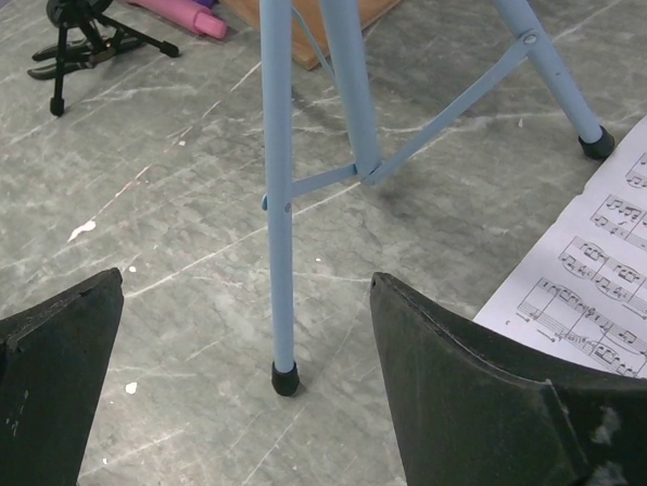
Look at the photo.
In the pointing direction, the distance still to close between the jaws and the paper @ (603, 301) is 8cm.
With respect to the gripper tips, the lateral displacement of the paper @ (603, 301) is 23cm to the right.
